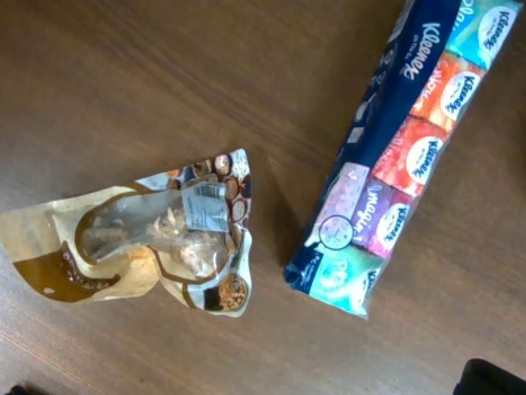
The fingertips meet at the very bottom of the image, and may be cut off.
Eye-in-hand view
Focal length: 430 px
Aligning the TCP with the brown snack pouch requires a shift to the left.
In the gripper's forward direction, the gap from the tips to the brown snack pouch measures 25.2 centimetres.
